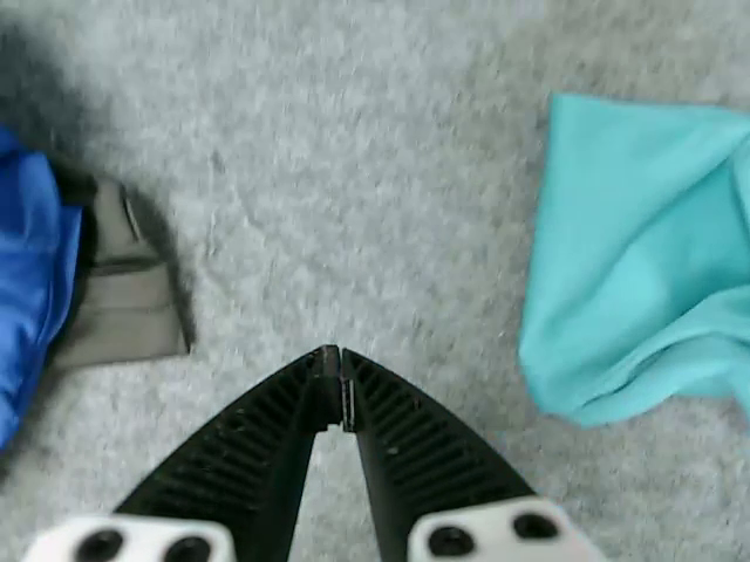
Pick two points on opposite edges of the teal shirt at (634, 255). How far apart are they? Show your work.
Actual size ≈ 13.1 cm
Edges: (634, 103), (634, 415)
Size in the image = 415 - 103 = 312 px
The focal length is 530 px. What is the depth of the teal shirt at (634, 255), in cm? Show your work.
Depth = focal length * actual size / size in the image = 530 * 13.1 / 312 = 22.3 cm
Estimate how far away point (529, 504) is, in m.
0.078
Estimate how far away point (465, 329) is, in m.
0.241
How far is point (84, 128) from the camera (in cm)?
21.8
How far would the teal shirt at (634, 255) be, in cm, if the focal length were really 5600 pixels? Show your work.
Depth = focal length * actual size / size in the image = 5600 * 13.1 / 312 = 235.1 cm
